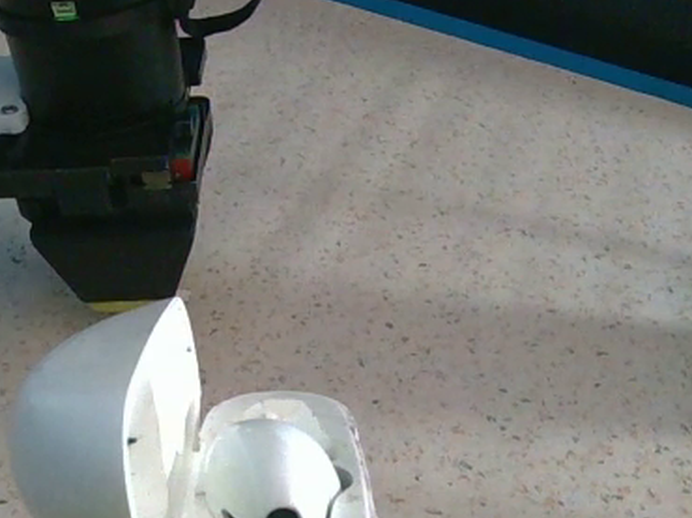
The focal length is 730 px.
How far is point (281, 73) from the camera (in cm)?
50.0
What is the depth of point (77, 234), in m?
0.262
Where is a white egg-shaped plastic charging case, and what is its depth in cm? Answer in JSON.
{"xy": [109, 440], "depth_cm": 6.2}
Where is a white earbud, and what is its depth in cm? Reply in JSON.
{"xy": [270, 485], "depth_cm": 6.8}
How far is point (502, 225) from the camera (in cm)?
40.3
